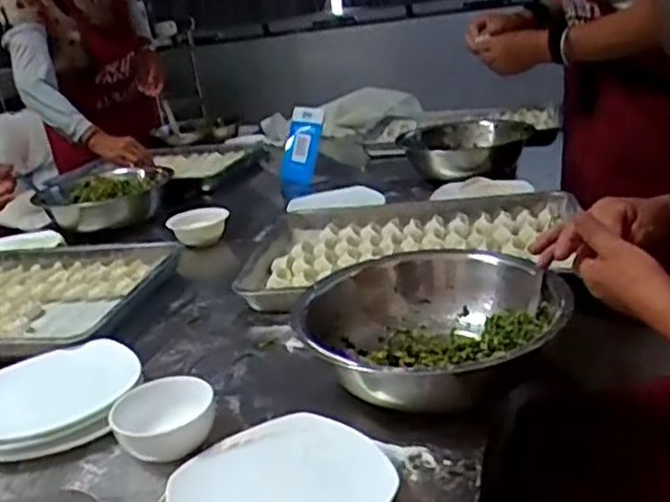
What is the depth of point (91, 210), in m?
1.458
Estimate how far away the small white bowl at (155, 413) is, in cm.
69.2
